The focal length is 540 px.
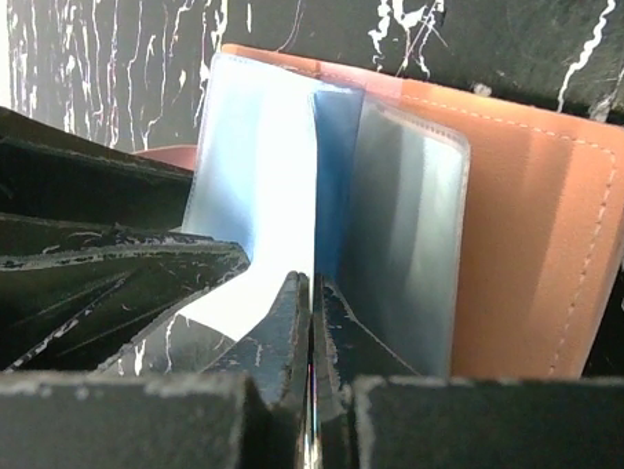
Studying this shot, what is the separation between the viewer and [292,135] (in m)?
0.164

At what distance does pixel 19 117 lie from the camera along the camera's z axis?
0.550 feet

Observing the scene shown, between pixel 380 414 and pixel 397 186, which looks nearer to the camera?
pixel 380 414

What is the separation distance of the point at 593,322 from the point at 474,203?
3.4 centimetres

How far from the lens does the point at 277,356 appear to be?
91mm

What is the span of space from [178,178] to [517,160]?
0.120m

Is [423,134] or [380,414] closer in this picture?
[380,414]

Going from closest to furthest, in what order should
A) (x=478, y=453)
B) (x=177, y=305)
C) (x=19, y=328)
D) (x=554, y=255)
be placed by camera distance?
(x=478, y=453), (x=554, y=255), (x=19, y=328), (x=177, y=305)

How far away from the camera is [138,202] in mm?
191

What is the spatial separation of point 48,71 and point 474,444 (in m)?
0.470

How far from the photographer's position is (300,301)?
4.81 inches

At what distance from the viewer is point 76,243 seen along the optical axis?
5.74 inches

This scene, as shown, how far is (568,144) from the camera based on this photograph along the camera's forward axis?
0.323ft

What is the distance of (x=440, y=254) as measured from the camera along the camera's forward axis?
0.383 ft

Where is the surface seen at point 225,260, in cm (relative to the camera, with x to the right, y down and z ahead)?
(-2.8, 0.8, 17.5)

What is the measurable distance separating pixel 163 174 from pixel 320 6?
0.077m

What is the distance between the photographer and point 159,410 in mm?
34

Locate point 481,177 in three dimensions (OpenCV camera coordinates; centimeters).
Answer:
(3.7, -1.2, 11.6)

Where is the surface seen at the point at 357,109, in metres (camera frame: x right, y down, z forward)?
(0.012, -0.034, 0.147)

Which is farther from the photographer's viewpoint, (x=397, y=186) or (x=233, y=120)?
(x=233, y=120)

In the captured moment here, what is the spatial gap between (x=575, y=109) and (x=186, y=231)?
0.459 feet

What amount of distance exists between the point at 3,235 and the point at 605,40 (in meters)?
0.141

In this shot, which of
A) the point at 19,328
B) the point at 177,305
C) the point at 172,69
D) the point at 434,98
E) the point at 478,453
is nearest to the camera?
the point at 478,453
